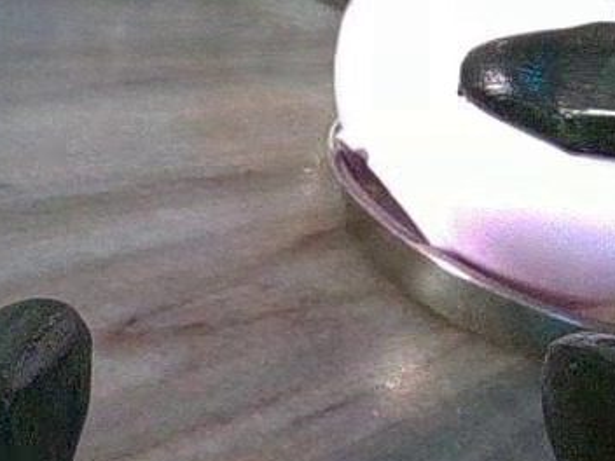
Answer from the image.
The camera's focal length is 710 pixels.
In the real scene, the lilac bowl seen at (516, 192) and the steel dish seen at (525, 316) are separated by 0.043 m, point to point.
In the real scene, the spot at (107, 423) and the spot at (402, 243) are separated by 0.101 m, point to point.
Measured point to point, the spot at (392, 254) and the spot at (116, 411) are 0.100 m apart.
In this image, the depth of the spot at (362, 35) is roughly 0.206 m.
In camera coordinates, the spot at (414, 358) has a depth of 0.205 m.
